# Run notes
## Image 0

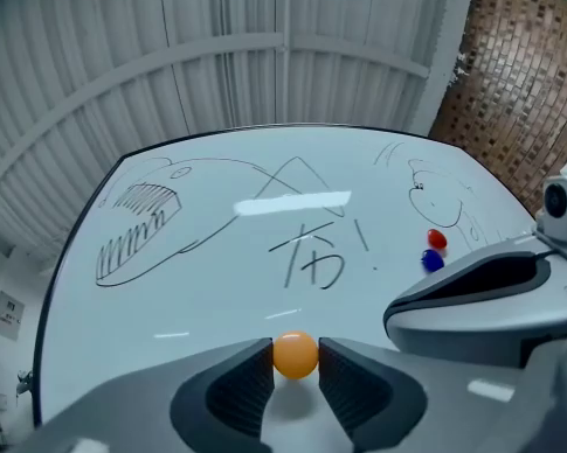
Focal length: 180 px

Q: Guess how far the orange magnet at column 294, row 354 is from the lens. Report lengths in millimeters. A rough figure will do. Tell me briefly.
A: Close to 99 millimetres.
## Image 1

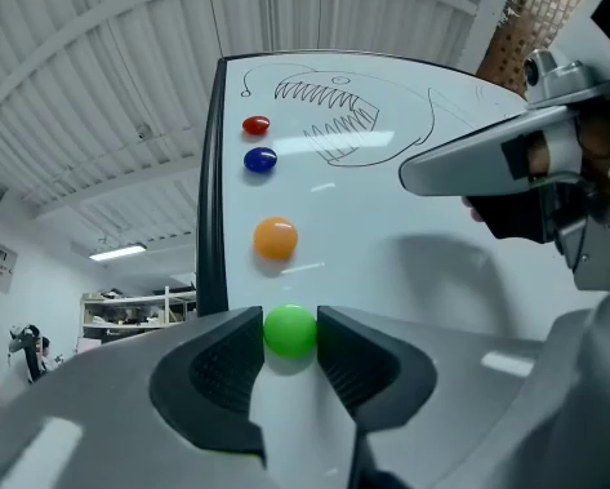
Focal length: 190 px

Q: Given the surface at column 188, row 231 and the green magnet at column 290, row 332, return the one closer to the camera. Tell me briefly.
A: The green magnet at column 290, row 332.
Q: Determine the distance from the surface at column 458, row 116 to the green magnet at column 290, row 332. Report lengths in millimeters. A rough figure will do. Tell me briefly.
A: Roughly 382 millimetres in a straight line.
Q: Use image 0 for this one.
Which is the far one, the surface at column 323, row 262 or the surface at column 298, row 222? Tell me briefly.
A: Looks like the surface at column 298, row 222.
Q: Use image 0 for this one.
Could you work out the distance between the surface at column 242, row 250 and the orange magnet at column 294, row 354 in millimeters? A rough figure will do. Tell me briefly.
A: About 102 millimetres.
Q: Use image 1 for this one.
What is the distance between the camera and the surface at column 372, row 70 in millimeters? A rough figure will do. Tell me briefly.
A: Roughly 273 millimetres from the viewpoint.
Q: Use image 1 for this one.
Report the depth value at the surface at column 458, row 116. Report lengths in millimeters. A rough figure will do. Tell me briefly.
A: Roughly 233 millimetres.
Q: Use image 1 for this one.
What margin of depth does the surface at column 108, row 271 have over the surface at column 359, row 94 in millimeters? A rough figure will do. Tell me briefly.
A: Around 2334 millimetres, I think.
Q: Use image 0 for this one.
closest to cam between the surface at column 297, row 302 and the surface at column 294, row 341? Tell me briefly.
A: Should be the surface at column 294, row 341.
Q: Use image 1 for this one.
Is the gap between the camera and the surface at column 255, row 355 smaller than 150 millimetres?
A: yes
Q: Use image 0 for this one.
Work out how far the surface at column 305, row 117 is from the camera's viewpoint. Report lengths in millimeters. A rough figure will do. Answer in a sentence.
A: Its depth is about 1467 millimetres.
